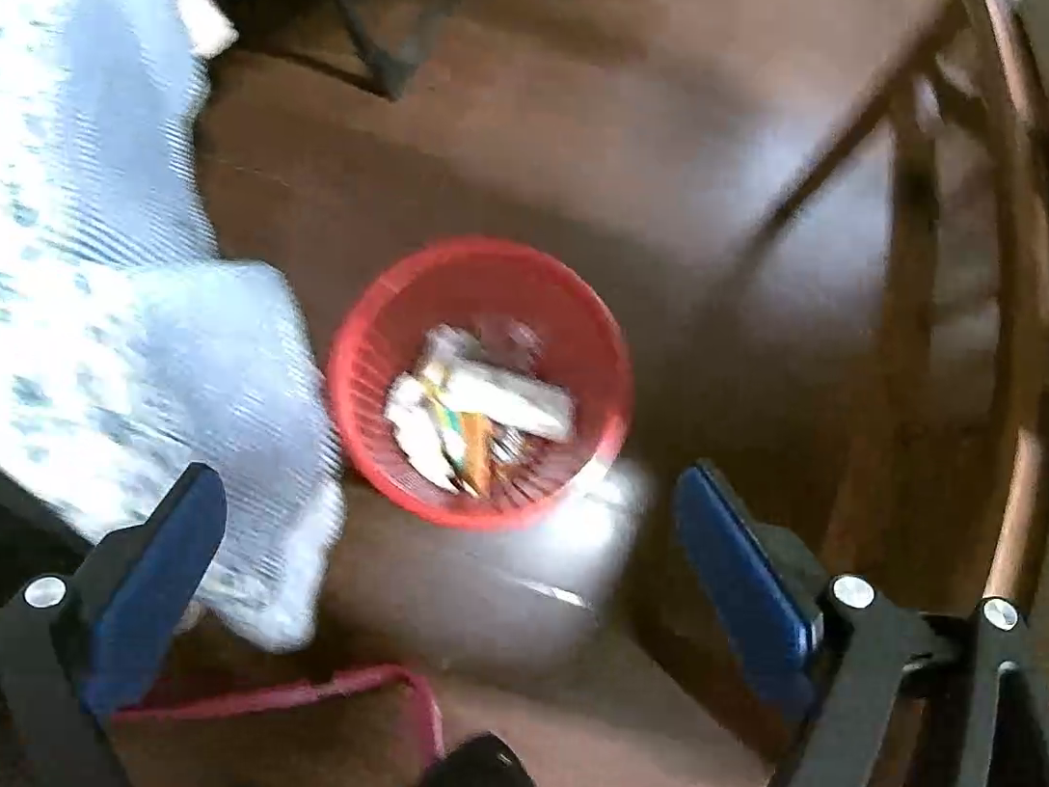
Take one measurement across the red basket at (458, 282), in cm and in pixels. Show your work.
Actual span ≈ 21.1 cm
Edges: (356, 467), (599, 298)
Span in the image = √((599 - 356)² + (467 - 298)²) = 296 px
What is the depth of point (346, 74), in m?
0.731
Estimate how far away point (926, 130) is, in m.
0.331
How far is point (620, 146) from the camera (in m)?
0.680
